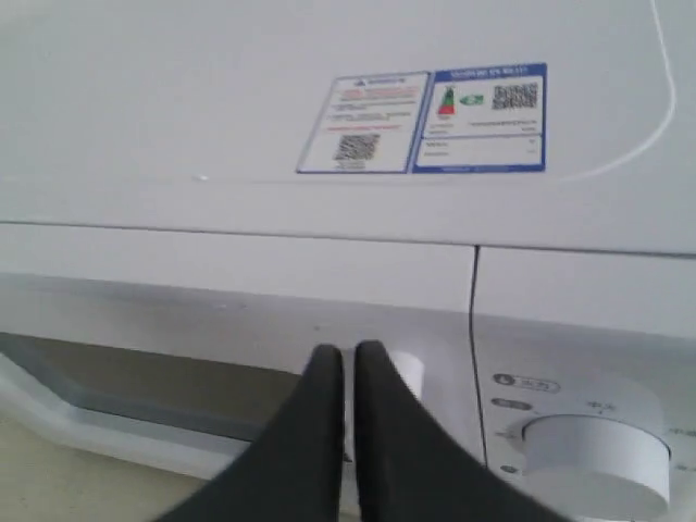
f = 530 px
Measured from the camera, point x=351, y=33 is 294 mm away.
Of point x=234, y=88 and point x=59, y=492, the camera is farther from point x=59, y=492.
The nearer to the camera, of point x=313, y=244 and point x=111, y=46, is point x=313, y=244.
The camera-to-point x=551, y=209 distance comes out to 175 mm.
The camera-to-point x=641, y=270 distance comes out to 153 mm.
